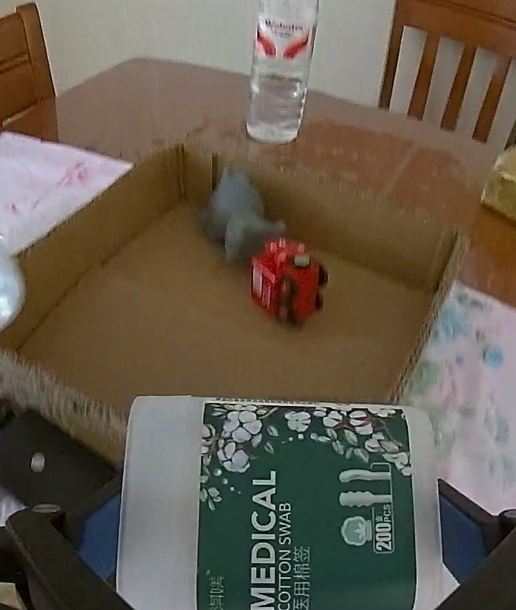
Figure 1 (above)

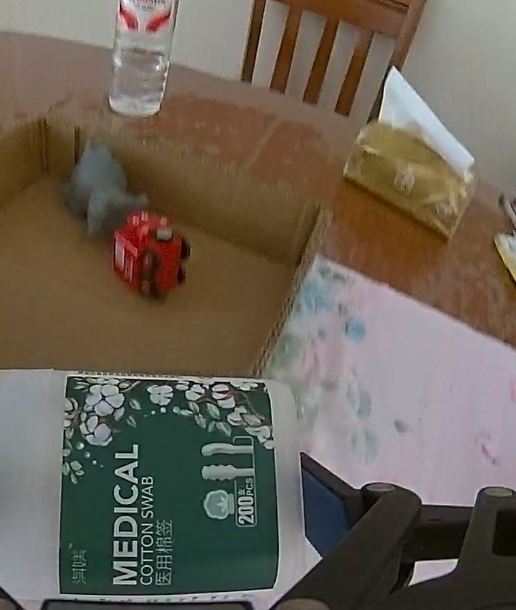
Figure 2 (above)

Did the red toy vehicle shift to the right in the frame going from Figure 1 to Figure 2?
No.
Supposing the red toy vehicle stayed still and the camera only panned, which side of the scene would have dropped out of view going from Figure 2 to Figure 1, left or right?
Right.
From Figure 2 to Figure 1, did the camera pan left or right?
Left.
